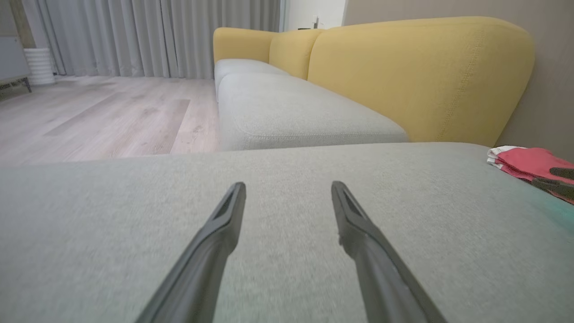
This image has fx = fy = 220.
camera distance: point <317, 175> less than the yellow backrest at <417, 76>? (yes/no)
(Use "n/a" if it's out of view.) Yes
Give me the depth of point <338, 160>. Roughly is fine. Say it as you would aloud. Thirty-four centimetres
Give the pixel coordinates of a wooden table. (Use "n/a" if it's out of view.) n/a
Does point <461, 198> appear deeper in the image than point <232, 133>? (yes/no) No
